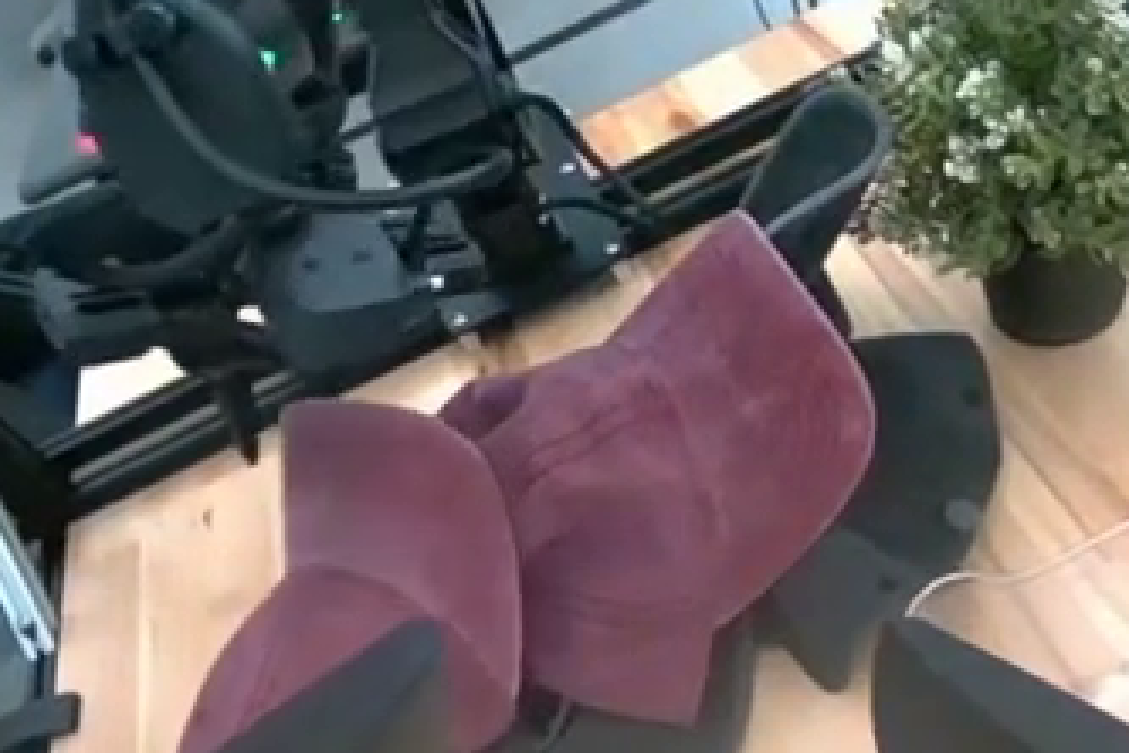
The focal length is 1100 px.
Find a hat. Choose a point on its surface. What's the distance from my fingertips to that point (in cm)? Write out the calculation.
Where the fingertips would meet: at (672, 666), depth ≈ 10.9 cm
Hat: at (679, 442), depth ≈ 45.5 cm
Forward = object depth - fingertip depth = 45.5 - 10.9 = 34.6 cm
Right of the fingertips ≈ 3.6 cm
Down from the fingertips ≈ -3.4 cm
Straight-line distance = √(forward² + right² + down²) = √(34.6² + 3.6² + (-3.4)²) = 35.0 cm
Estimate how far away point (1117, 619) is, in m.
0.461
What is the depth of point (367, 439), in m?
0.457
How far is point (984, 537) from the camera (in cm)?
50.8
